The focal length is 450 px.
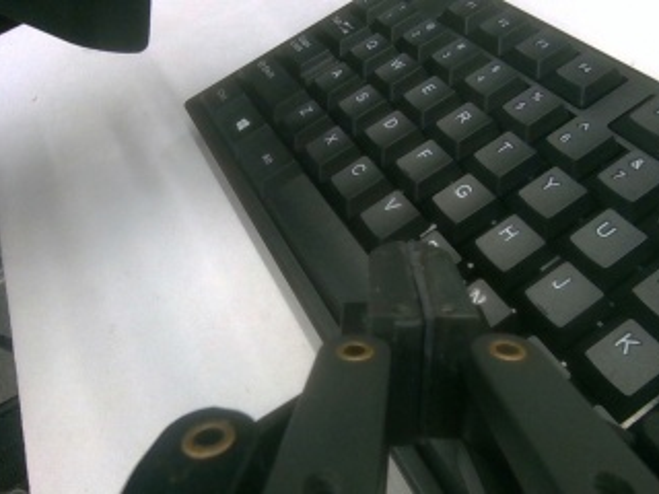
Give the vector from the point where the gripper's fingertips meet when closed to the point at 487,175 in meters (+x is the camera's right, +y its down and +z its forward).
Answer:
(0.028, -0.027, 0.017)

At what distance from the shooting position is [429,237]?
0.398 ft

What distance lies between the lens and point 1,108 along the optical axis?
262mm

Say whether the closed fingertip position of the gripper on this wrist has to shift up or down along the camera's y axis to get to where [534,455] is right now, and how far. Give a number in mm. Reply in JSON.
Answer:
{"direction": "down", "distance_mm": 17}

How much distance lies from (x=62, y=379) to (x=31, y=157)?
0.419ft

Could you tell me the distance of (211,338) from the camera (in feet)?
0.484

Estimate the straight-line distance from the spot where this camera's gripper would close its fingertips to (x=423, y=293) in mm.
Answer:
32

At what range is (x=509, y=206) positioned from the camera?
123mm

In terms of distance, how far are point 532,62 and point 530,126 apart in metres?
0.030

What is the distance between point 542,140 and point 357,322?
0.086 meters

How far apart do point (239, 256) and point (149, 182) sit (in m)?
0.064

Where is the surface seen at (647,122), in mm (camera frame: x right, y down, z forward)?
(90, -35, 119)

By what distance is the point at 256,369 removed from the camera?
5.40 inches

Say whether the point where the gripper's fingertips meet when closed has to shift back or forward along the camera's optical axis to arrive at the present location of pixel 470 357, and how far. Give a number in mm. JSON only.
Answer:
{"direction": "back", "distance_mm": 45}

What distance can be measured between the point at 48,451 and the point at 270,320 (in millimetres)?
77

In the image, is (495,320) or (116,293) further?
(116,293)

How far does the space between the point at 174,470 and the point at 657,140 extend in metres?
0.137

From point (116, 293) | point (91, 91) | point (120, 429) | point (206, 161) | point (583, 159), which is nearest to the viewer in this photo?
point (583, 159)

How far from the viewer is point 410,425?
75mm

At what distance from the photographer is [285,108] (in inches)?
6.68

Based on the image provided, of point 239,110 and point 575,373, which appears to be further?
point 239,110

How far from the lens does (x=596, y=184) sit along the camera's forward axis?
116 mm

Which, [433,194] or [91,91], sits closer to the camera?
[433,194]

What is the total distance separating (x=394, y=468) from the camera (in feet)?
0.332

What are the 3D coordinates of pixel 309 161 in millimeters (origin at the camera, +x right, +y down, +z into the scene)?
(-6, -29, 153)

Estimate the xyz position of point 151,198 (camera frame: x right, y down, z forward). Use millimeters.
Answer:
(-73, -20, 191)

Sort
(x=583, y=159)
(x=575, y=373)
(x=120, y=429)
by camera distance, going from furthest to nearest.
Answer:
1. (x=120, y=429)
2. (x=583, y=159)
3. (x=575, y=373)
